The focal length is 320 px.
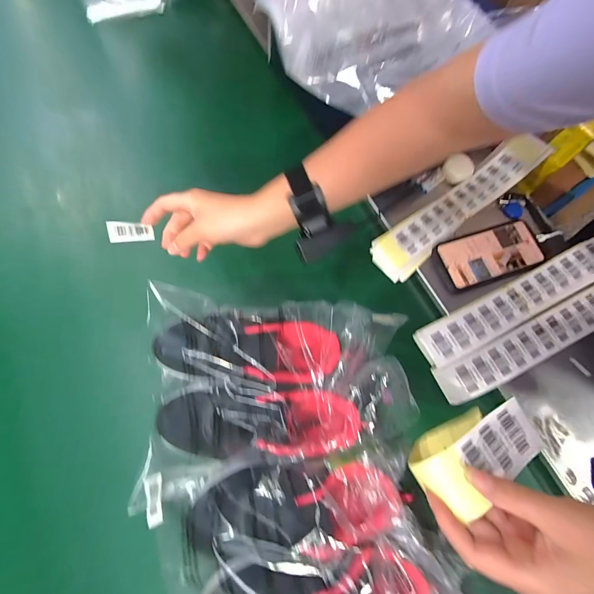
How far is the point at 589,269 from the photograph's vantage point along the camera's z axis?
45.8cm

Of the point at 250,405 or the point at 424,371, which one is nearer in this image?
the point at 250,405

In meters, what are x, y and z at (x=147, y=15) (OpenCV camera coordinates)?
(-0.317, -0.596, 0.671)

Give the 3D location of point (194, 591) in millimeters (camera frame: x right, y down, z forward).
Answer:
(-110, 316, 340)

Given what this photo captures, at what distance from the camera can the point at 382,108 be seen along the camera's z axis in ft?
0.994

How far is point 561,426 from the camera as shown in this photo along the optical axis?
421 millimetres

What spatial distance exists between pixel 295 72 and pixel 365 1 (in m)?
0.154

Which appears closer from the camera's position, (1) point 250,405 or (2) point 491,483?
(2) point 491,483

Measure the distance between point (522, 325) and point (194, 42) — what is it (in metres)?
0.829

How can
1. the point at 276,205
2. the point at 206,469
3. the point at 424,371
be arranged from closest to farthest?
1. the point at 276,205
2. the point at 206,469
3. the point at 424,371

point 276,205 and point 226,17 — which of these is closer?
point 276,205

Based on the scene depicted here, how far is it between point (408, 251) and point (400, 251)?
1.2 cm

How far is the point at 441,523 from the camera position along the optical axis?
0.246 metres

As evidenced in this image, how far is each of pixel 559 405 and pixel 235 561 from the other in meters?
0.448

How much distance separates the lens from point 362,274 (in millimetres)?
508

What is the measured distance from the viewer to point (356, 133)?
0.312 metres

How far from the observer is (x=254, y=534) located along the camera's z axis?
1.049ft

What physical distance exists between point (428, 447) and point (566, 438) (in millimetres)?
234

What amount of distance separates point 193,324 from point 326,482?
0.242 meters

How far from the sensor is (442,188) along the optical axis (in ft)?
1.760

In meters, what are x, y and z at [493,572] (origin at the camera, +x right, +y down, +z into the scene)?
(0.137, 0.192, 0.221)

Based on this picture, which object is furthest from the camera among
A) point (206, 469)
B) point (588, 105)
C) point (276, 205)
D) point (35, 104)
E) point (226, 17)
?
point (226, 17)

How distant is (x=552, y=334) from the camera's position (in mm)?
442
